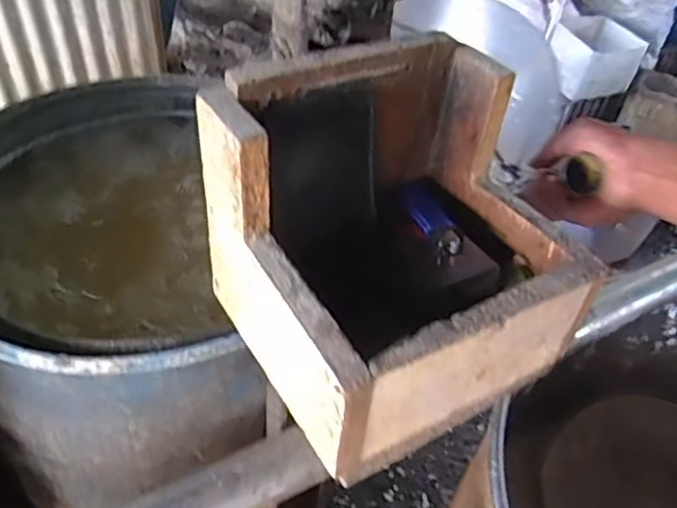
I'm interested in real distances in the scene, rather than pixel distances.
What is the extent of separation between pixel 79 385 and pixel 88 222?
0.896 feet

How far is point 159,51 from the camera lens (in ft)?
7.502

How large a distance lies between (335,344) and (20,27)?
204.5cm

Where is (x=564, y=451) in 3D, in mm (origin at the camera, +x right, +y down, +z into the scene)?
(419, 366, 1131)

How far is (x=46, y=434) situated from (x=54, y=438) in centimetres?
1.0

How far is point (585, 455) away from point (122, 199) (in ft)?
3.053

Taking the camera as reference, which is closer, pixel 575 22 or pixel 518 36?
pixel 518 36

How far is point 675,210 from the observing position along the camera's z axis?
1.605 feet

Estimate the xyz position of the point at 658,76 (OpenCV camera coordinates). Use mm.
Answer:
(1343, -745, 2557)

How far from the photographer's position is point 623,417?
3.855 ft

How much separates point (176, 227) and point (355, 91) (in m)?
0.473

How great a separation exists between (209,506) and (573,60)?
7.062ft

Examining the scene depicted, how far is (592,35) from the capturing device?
239.6 centimetres

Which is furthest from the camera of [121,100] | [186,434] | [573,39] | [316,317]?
[573,39]

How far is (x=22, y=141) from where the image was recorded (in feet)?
2.888

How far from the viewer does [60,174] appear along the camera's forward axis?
2.875 feet

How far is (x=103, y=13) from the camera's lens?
2054 millimetres

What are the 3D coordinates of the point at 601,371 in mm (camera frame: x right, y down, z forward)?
(507, 227, 1175)

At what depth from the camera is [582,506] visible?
3.556 feet

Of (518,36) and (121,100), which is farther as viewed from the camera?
(121,100)

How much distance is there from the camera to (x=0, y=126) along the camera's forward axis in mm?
843

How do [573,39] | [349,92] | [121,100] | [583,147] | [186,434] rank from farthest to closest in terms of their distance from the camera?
[573,39]
[121,100]
[186,434]
[583,147]
[349,92]
